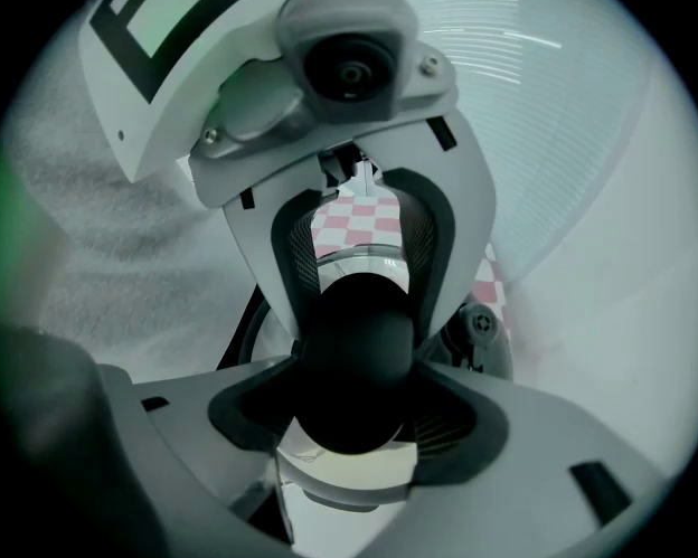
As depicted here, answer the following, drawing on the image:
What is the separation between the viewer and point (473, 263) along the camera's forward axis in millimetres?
77

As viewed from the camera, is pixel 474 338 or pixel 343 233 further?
pixel 343 233

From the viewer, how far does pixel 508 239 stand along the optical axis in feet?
1.564

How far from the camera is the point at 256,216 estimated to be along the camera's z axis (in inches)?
2.98

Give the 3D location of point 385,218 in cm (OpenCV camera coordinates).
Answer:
(12.2, -20.3, 54.6)

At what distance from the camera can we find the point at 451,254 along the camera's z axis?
76 millimetres

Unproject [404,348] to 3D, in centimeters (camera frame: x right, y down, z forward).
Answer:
(2.8, 3.5, 8.0)

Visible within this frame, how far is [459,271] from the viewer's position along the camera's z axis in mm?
80

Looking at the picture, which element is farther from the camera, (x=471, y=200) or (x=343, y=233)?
(x=343, y=233)

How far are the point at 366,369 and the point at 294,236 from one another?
0.079 meters

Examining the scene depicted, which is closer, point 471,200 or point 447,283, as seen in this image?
point 471,200

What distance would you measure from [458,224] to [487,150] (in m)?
0.645

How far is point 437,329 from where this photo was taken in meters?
0.100

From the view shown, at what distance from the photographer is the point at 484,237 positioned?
69mm

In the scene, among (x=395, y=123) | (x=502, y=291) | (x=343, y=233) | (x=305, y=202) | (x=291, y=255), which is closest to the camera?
(x=395, y=123)

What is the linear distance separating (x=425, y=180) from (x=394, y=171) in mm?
14

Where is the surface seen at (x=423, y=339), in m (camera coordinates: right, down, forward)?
(0.045, 0.036, 0.094)

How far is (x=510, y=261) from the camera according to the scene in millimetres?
495

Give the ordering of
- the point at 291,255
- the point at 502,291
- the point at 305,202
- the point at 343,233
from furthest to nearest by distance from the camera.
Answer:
the point at 343,233 → the point at 502,291 → the point at 291,255 → the point at 305,202

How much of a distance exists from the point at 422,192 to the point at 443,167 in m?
0.014

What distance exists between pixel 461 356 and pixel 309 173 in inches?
5.90

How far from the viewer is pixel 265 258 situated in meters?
0.089

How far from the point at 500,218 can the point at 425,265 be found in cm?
65.8
